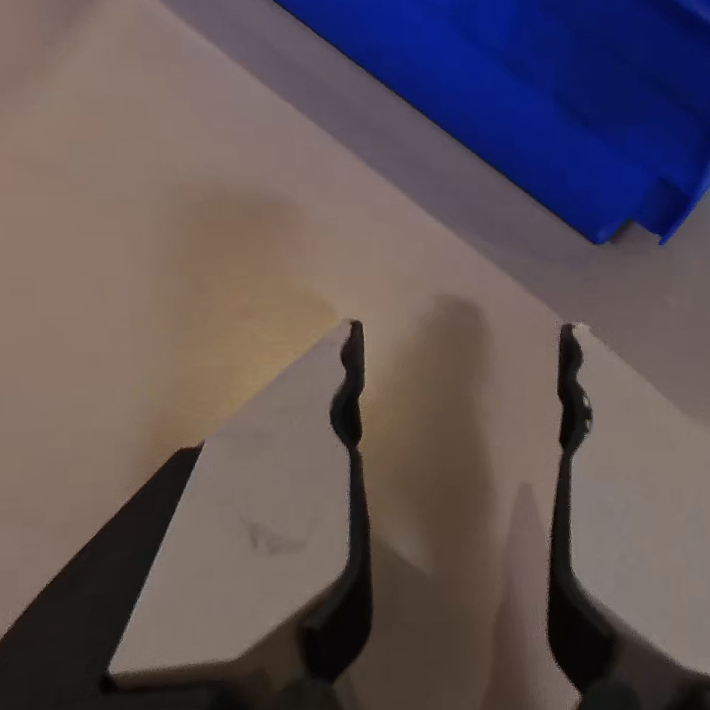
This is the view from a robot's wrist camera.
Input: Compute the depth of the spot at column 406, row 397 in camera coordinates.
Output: Approximately 7.8 in.
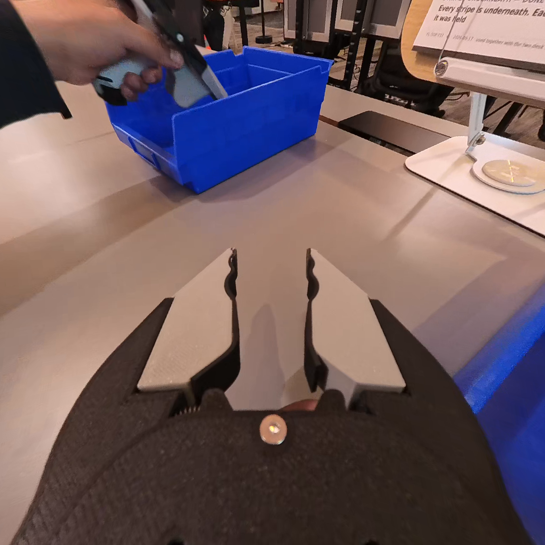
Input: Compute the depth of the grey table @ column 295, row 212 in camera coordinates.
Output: Approximately 11.6 in.
